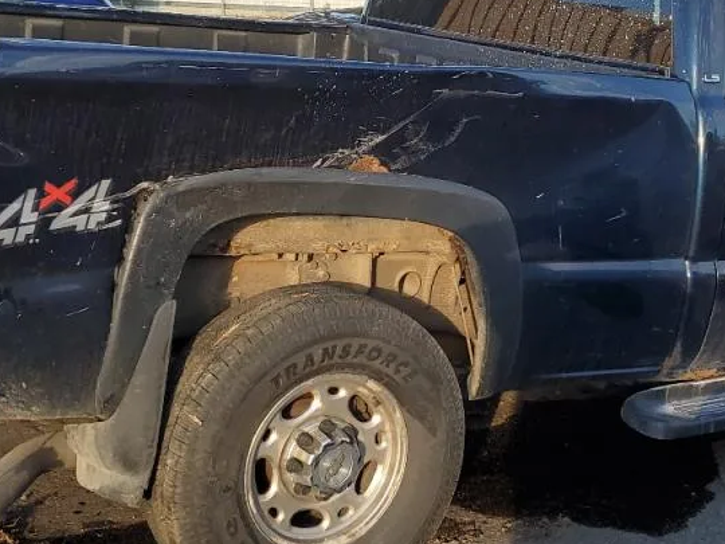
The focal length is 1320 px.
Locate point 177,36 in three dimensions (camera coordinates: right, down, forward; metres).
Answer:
(-0.71, -0.91, 5.13)

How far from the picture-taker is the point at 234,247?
3.36 meters

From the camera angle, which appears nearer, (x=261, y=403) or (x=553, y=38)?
(x=261, y=403)

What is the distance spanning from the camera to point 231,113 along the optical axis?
3.11 metres

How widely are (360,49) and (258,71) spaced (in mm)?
2005

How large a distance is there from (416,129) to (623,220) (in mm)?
762

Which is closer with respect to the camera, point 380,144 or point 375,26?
point 380,144

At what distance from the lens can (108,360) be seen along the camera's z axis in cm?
313

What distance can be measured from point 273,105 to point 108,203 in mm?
454

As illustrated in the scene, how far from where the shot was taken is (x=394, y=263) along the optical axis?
3698mm

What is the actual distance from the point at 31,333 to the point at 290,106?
0.80 metres

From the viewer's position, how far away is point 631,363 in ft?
13.1

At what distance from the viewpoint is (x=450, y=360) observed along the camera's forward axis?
3.88m

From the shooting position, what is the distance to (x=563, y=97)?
3576 mm

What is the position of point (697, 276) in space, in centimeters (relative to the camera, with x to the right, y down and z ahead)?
(102, 1, 394)

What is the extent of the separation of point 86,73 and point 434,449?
1.39m

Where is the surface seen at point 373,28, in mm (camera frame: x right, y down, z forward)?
(46, -936, 5064)

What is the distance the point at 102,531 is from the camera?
4.03m

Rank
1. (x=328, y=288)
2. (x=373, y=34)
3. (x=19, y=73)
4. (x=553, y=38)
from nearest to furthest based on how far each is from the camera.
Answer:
(x=19, y=73) < (x=328, y=288) < (x=553, y=38) < (x=373, y=34)

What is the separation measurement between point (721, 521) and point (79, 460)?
2055 mm

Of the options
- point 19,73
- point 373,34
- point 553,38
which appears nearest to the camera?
point 19,73

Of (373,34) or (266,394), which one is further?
(373,34)

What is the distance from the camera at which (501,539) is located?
158 inches
